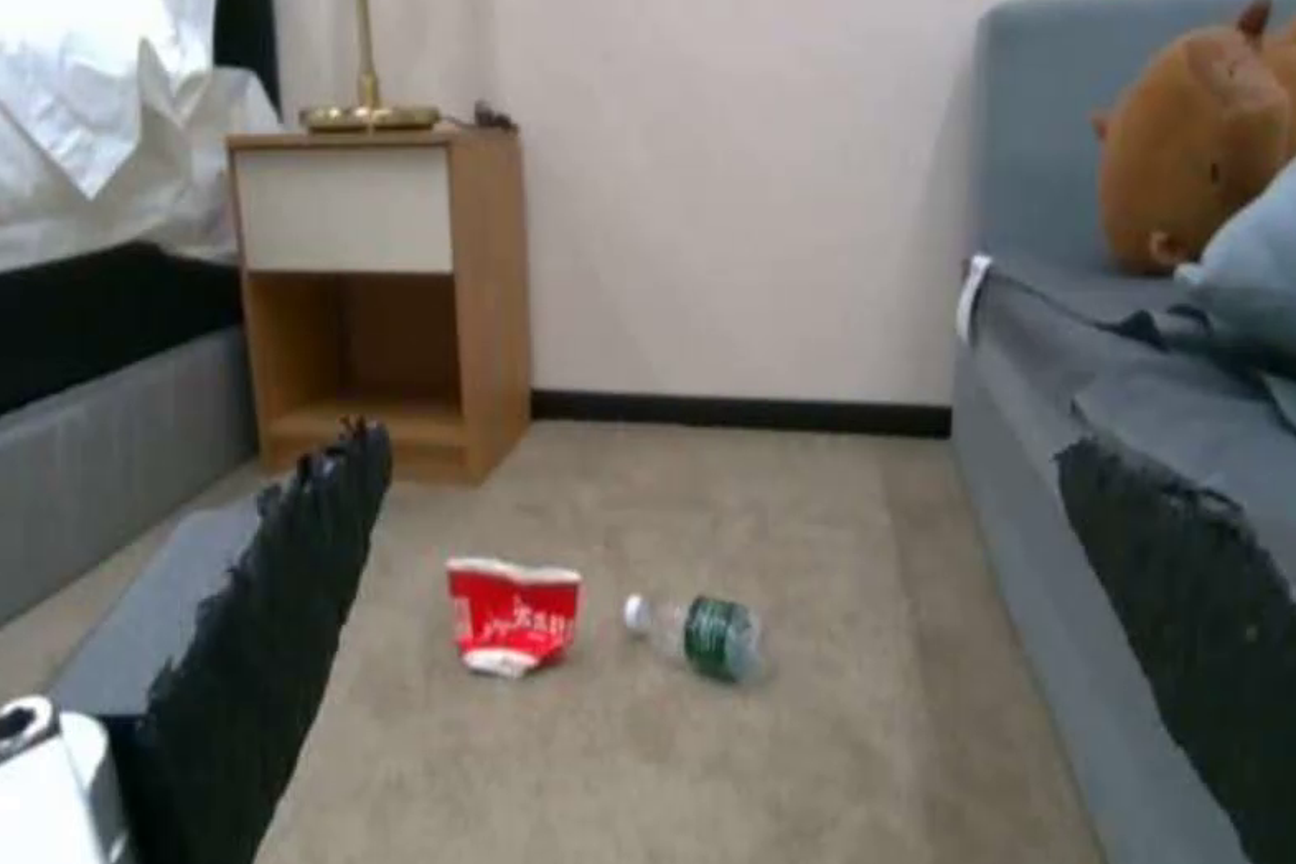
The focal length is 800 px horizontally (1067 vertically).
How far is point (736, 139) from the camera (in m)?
1.47
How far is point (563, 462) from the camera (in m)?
1.43
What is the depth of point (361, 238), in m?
1.27
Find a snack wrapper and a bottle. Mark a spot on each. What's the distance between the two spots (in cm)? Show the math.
Snack wrapper: pixel (513, 612), depth ≈ 91.6 cm
Bottle: pixel (716, 637), depth ≈ 86.5 cm
Difference across the image ≈ 22.8 cm
Depth difference = 91.6 - 86.5 = 5.1 cm
Total distance = √(difference across the image² + depth difference²) = √(22.8² + 5.1²) = 23.4 cm
